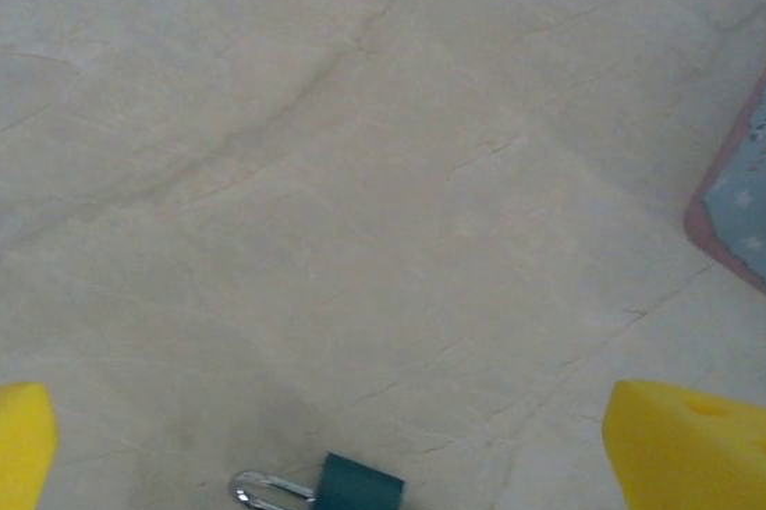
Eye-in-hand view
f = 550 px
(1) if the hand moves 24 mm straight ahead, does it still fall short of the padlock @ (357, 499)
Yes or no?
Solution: yes
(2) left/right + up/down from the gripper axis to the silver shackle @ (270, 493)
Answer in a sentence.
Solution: To line the gripper up with the silver shackle @ (270, 493) in its own frame, it should move 1.7 cm to the left and 7.9 cm down.
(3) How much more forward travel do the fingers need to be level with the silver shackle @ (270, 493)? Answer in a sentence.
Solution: Projected onto the approach axis, the distance from the fingertips to the silver shackle @ (270, 493) comes to 4.2 cm.
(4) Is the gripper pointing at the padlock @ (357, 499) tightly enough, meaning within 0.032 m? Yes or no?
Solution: no
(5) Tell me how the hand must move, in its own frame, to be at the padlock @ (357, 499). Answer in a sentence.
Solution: The hand-frame displacement from the fingertips to the padlock @ (357, 499) is 0.9 cm to the right, 7.1 cm down and 3.5 cm forward.
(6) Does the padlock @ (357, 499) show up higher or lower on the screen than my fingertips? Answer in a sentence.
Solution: The padlock @ (357, 499) is lower in the picture.
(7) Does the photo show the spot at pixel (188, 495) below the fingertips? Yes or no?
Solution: Yes.
